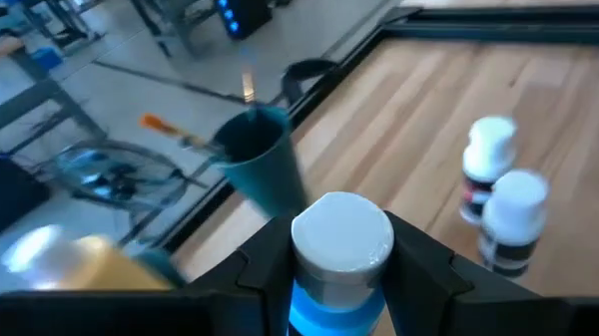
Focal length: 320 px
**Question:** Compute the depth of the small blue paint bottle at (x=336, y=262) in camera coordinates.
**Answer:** Approximately 0.08 metres

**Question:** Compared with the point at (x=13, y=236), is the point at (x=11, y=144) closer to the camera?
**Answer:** No

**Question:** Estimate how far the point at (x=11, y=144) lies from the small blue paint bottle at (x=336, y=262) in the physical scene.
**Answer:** Approximately 3.28 metres

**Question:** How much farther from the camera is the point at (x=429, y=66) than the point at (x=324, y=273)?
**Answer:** Approximately 0.40 metres

